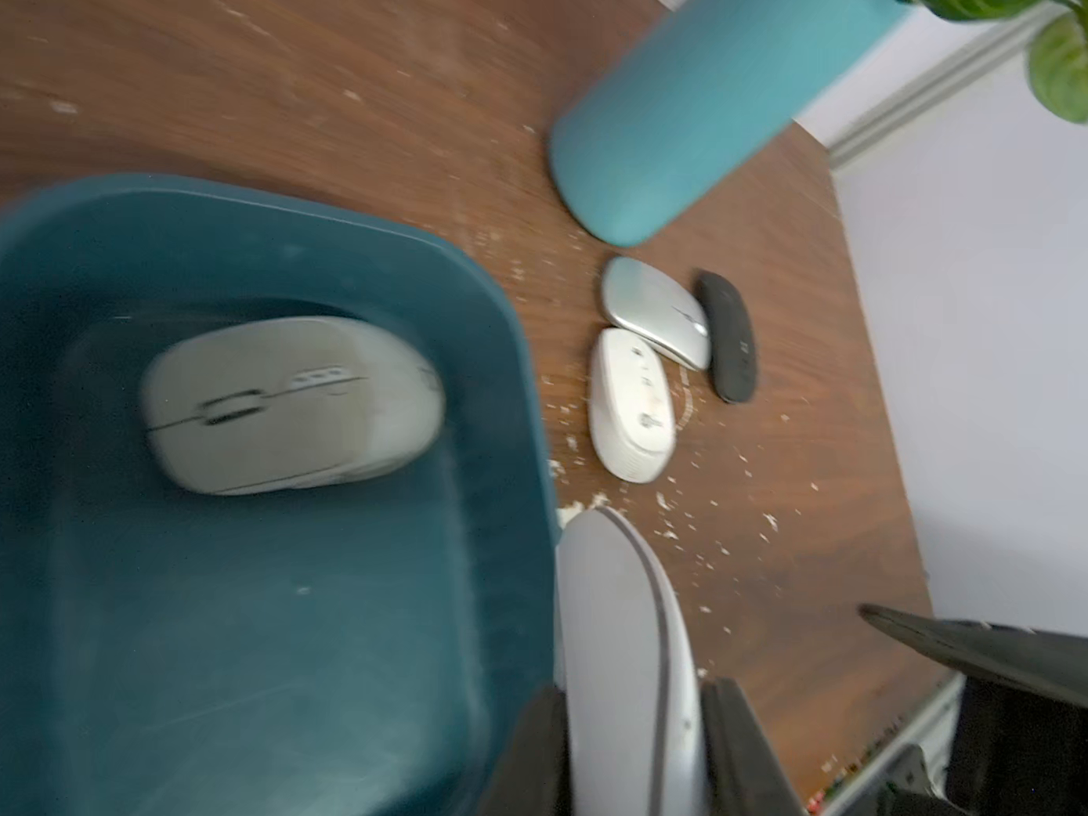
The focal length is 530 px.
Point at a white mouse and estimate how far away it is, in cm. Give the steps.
Pixel: (290, 403)
Endpoints: (284, 319), (302, 487)
Size in the image = sqrt((302 - 284)**2 + (487 - 319)**2) = 169 px
Physical size ~ 5.7 cm
Depth = focal length * physical size / size in the image = 530 * 5.7 / 169 = 17.9 cm
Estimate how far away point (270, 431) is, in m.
0.180
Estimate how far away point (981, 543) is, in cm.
67.0
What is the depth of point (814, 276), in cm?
64.3
